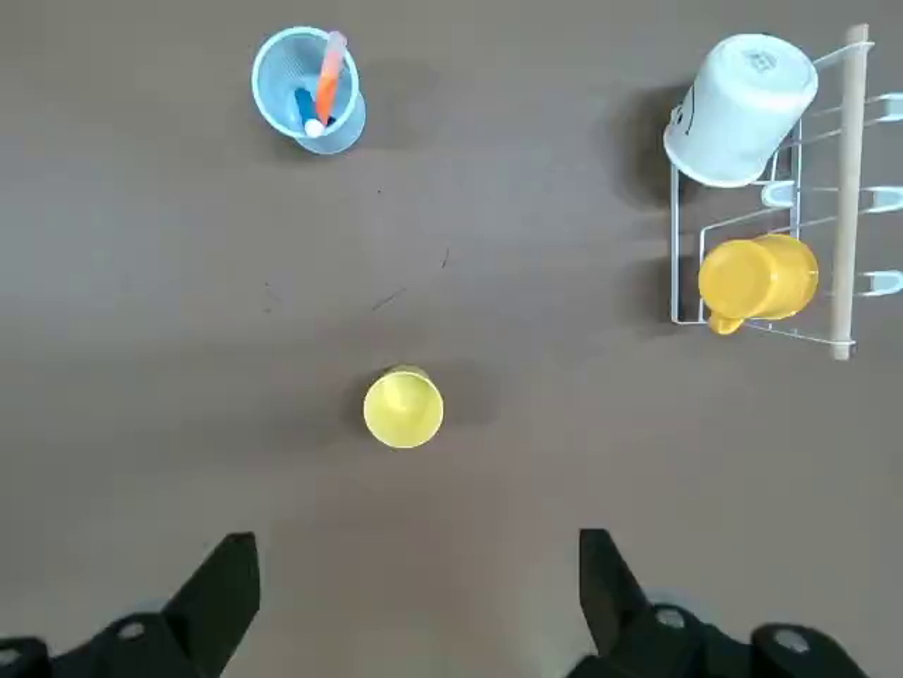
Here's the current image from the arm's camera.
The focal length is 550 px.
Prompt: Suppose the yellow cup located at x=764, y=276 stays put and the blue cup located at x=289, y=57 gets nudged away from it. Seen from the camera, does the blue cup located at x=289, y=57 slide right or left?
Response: Left

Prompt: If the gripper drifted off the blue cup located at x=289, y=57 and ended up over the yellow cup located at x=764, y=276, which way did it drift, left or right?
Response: Right

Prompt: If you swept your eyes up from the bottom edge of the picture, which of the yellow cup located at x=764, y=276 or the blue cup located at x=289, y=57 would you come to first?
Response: The yellow cup

